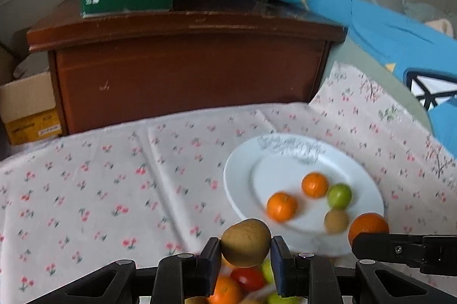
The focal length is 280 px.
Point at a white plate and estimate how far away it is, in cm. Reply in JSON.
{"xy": [278, 157], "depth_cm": 38.2}
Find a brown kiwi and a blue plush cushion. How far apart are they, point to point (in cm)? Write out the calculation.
Brown kiwi: at (246, 241), depth ≈ 14.4 cm
Blue plush cushion: at (436, 67), depth ≈ 31.1 cm
Difference across the image ≈ 32.7 cm
Depth difference = 31.1 - 14.4 = 16.7 cm
Straight-line distance = √(difference across the image² + depth difference²) = √(32.7² + 16.7²) = 36.7 cm
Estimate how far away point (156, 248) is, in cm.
25.5
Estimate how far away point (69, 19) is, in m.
0.25
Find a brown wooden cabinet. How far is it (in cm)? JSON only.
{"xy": [188, 74], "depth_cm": 38.2}
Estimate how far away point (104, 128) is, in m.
0.36
